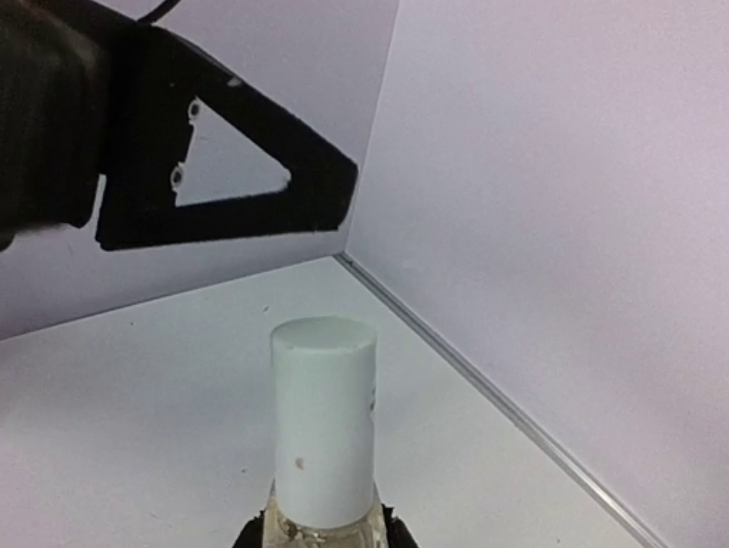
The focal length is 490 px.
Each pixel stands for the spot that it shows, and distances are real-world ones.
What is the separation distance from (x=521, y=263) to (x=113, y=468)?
59.9cm

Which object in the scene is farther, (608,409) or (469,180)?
(469,180)

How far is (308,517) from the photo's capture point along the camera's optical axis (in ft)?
0.231

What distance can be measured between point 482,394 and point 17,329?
0.718 meters

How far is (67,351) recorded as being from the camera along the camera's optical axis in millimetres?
596

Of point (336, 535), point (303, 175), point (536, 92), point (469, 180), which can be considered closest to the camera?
point (336, 535)

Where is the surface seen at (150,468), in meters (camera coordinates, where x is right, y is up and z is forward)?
(-0.240, -0.221, 0.492)

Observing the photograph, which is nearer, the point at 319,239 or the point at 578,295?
the point at 578,295

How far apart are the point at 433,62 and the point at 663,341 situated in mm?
528

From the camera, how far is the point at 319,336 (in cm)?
7.3

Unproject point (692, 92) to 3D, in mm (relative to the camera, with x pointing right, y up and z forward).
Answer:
(375, 206, 451)

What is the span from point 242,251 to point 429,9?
0.512 metres

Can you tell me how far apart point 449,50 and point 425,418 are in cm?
54.6

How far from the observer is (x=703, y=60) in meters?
0.429

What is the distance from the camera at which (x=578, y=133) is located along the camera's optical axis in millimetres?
579

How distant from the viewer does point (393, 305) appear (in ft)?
2.902

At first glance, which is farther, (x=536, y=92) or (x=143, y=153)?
(x=536, y=92)

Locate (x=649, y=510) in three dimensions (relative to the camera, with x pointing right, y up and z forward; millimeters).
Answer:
(414, -330, 569)

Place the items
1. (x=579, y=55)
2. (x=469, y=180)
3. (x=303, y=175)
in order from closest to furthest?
(x=303, y=175) < (x=579, y=55) < (x=469, y=180)

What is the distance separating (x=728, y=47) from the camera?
0.403 metres

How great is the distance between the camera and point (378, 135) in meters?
0.861

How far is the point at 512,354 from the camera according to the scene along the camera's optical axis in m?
0.729

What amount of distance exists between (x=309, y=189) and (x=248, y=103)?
2.7 centimetres
